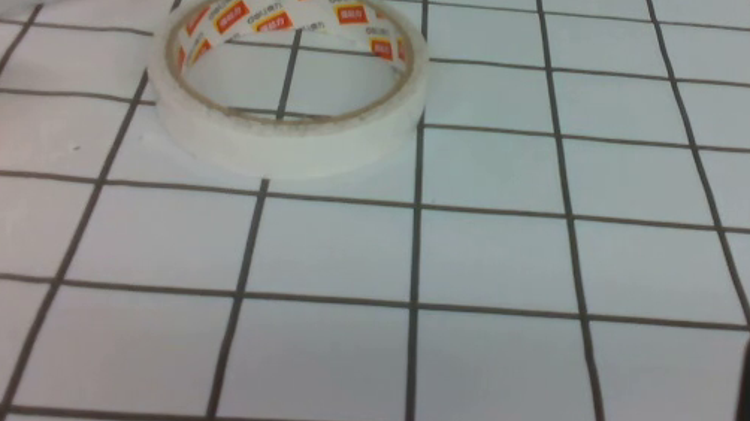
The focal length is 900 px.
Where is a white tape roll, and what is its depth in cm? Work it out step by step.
Position in the image: (238, 142)
Opposite edges: (150, 78), (426, 78)
Size in pixels = 426 - 150 = 276 px
Actual size ≈ 8.9 cm
Depth = focal length × actual size / size in pixels = 900 × 8.9 / 276 = 29.0 cm
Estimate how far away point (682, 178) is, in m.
0.309
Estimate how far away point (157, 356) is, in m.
0.233
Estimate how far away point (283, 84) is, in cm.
32.2
